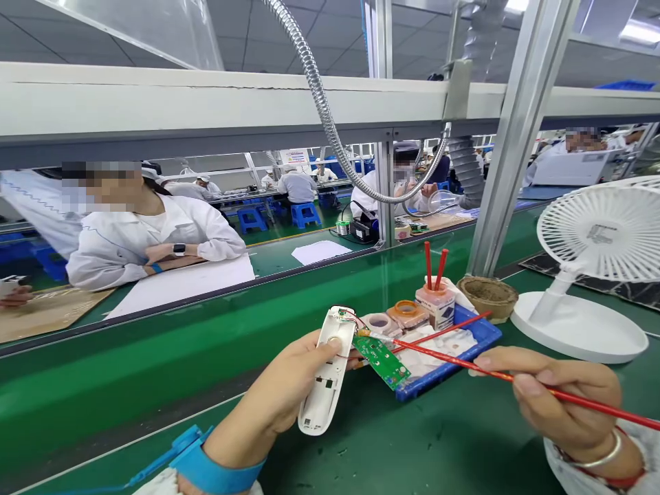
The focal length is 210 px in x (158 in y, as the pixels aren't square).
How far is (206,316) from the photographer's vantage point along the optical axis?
1.787 ft

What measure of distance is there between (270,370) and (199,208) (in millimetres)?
861

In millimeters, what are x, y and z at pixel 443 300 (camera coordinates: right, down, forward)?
(188, 115, 346)

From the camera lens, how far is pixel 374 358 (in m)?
0.238

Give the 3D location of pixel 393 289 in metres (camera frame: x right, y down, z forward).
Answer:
(0.290, 0.257, 0.970)

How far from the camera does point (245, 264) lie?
2.688 feet

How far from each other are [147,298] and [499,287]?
0.914m

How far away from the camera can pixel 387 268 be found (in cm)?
87.0

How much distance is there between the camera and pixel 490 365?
17.1cm

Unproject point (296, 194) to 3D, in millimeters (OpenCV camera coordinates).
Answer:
(-551, -1166, 3535)

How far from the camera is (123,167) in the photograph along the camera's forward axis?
67.8cm

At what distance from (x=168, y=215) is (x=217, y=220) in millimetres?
161

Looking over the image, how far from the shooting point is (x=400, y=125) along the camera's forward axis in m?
0.548

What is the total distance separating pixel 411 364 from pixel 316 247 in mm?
634

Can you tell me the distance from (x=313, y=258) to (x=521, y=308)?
0.583 metres

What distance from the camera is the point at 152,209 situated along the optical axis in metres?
0.790

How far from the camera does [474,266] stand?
0.491 m
